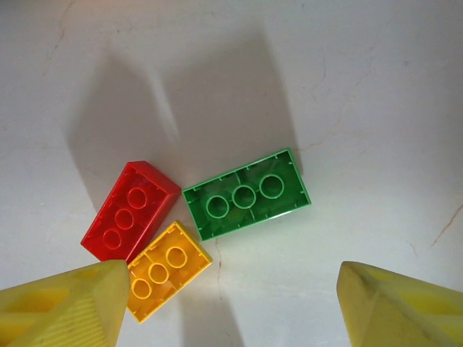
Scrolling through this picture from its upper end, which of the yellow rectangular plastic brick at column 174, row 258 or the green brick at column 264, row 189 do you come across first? the green brick
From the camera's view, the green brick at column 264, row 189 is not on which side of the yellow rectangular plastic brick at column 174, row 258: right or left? left
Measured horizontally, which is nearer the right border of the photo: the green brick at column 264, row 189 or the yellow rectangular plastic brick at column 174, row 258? the green brick
